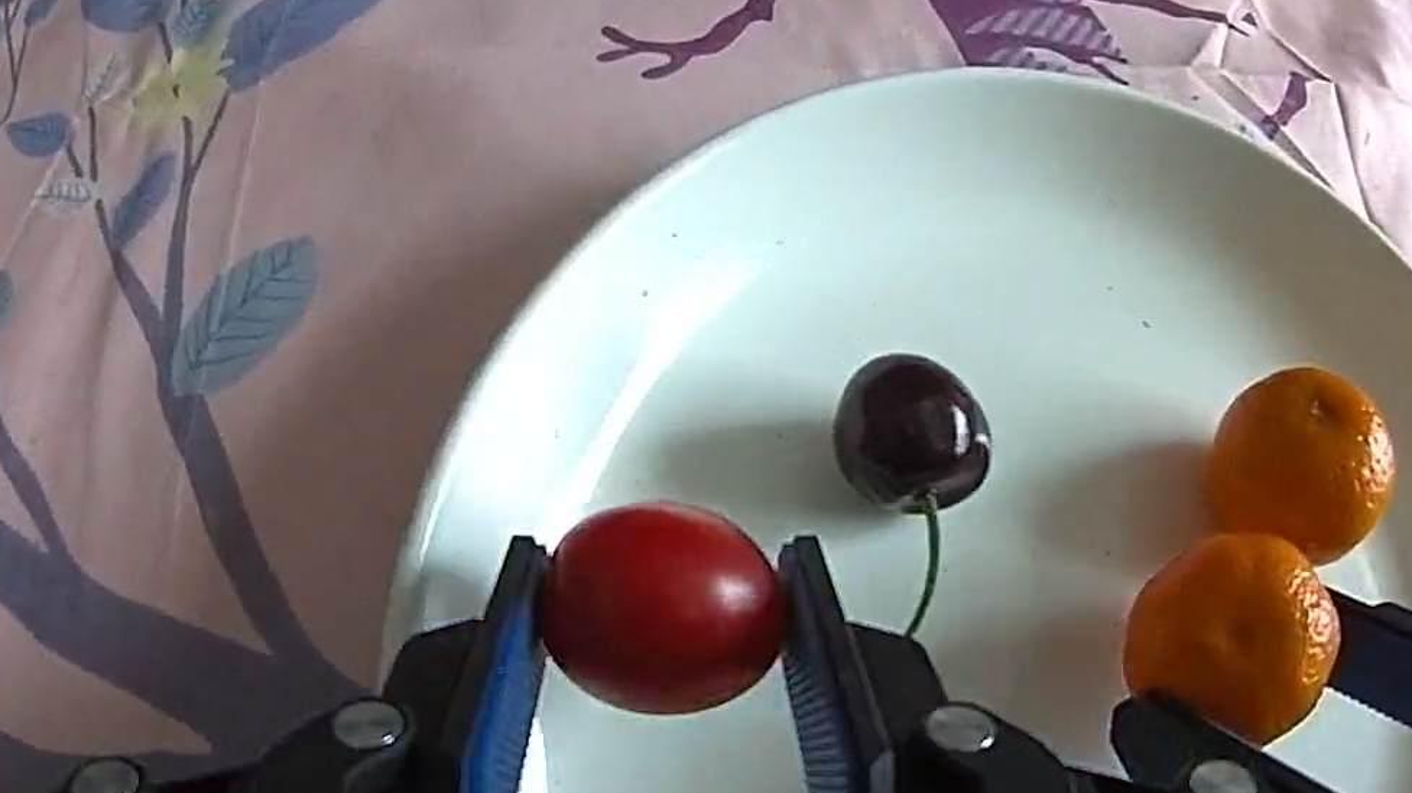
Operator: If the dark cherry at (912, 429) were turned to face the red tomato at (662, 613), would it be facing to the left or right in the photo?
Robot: left
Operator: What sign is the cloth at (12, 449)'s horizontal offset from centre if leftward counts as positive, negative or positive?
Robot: positive
